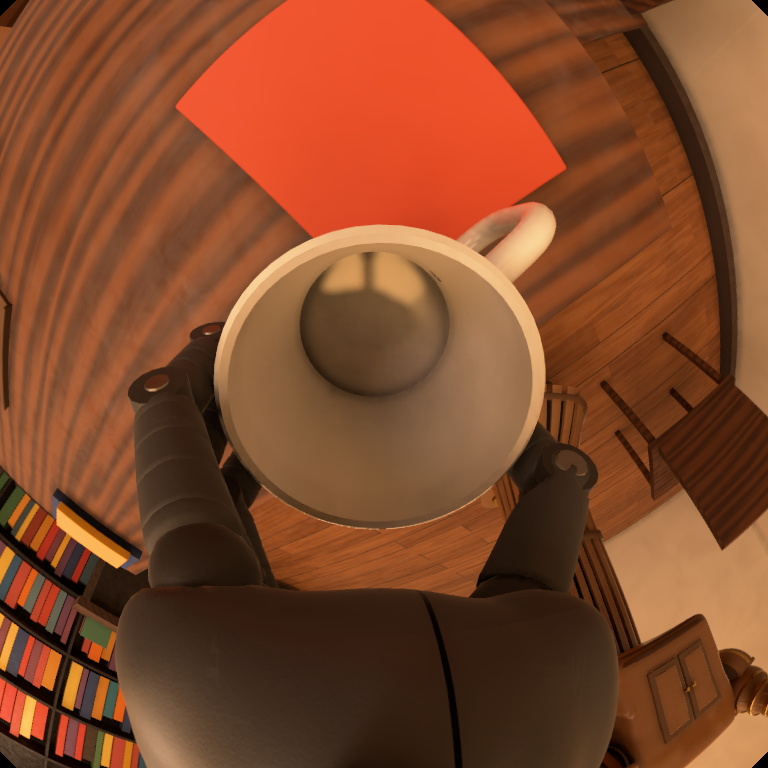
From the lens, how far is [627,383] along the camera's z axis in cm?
121.9

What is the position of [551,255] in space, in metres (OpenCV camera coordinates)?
(0.148, -0.114, 0.241)

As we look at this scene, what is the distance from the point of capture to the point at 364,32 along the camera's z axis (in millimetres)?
123

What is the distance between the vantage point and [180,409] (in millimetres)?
61

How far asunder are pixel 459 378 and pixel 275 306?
8.4 cm

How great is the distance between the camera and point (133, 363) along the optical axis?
29.1cm

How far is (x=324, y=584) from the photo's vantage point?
2.270 m

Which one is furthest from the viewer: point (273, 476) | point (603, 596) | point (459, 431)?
point (603, 596)

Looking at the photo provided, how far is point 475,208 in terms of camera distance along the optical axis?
19.9 centimetres

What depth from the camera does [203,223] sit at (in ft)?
0.721

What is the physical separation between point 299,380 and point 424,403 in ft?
0.199

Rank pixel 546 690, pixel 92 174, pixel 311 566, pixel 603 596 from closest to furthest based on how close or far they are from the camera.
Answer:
pixel 546 690 < pixel 92 174 < pixel 603 596 < pixel 311 566

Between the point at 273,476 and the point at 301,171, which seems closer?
the point at 273,476

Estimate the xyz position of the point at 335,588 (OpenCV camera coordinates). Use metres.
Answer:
(-0.412, 1.736, 2.319)

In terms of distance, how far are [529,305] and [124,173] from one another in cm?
40.3

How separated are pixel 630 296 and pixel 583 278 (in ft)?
3.664

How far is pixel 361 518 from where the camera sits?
0.098 m

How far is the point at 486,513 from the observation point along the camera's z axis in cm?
170.1

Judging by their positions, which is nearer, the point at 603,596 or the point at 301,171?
the point at 301,171

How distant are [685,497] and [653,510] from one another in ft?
1.106

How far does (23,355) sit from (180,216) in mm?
410

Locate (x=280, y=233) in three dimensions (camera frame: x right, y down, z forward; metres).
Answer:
(-0.084, -0.122, 0.231)

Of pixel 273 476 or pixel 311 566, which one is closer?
pixel 273 476
